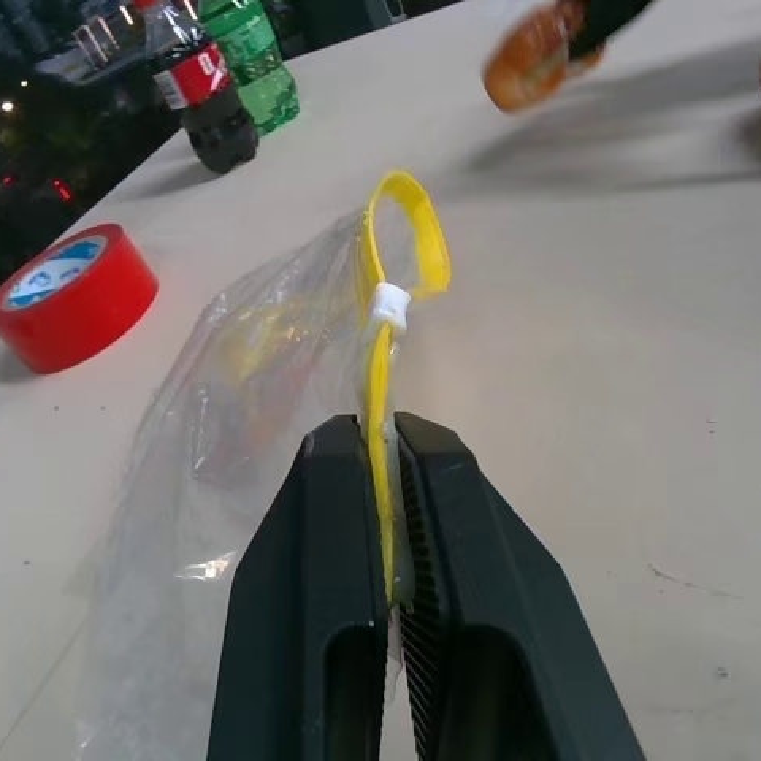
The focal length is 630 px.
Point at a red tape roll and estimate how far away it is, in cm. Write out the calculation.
Position in the image: (70, 302)
Endpoints: (12, 346), (137, 252)
Size in pixels = sqrt((137 - 12)**2 + (346 - 252)**2) = 156 px
Real size ~ 9.9 cm
Distance from the camera = focal length * real size / size in pixels = 630 * 9.9 / 156 = 40.0 cm
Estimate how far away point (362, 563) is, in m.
0.07
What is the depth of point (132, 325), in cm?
40.4
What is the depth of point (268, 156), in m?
0.53
